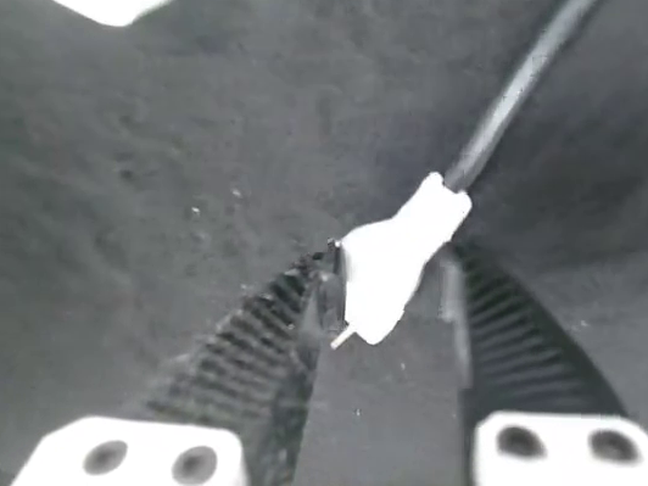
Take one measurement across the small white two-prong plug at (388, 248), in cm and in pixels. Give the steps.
Real size ≈ 3.9 cm
Opposite edges: (344, 317), (437, 173)
Size in the image = √((437 - 344)² + (317 - 173)²) = 171 px
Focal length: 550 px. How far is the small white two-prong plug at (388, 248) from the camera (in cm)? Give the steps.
Depth = focal length × real size / size in the image = 550 × 3.9 / 171 = 12.5 cm
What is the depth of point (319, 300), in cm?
11.2
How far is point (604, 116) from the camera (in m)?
0.10
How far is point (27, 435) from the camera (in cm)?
18.1
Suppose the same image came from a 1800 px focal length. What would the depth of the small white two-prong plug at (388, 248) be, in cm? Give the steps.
Depth = focal length × real size / size in the image = 1800 × 3.9 / 171 = 41.1 cm
